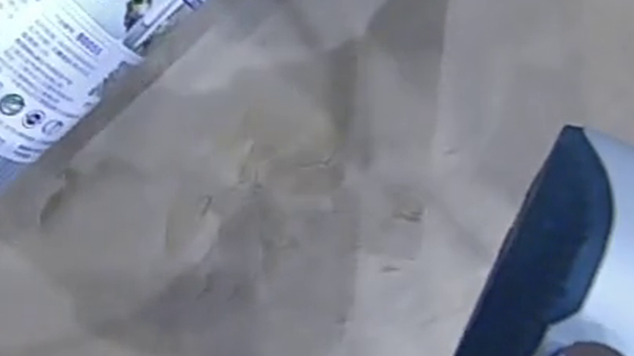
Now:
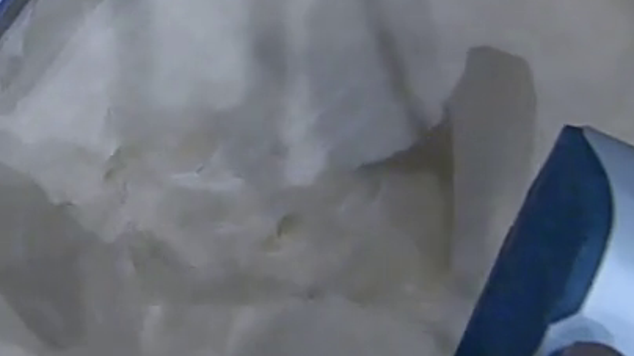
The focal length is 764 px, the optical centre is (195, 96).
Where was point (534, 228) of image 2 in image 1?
on the gripper
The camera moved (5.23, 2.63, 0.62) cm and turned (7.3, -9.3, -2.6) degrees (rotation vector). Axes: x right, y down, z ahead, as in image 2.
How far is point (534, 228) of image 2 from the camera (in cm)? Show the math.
Same point in image 1: it moves with the camera, so can't triangulate
Estimated depth: about 9.0 cm
